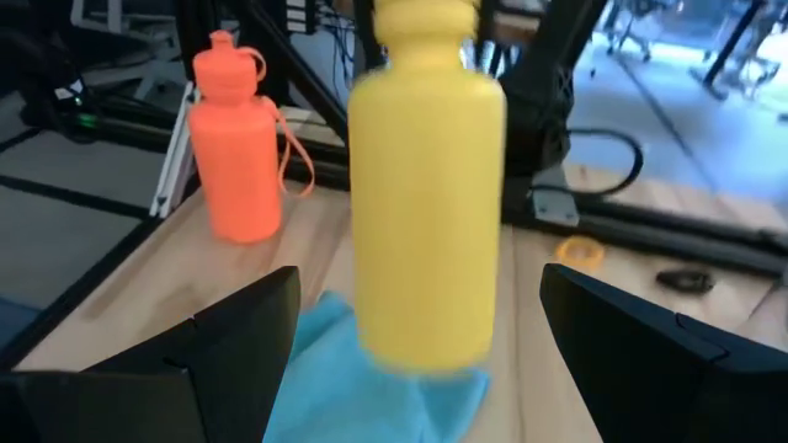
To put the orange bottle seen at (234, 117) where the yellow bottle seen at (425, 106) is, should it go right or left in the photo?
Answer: right
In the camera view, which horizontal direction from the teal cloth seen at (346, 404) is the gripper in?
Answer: right
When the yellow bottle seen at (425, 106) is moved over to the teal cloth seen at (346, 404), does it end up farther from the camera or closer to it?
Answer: farther
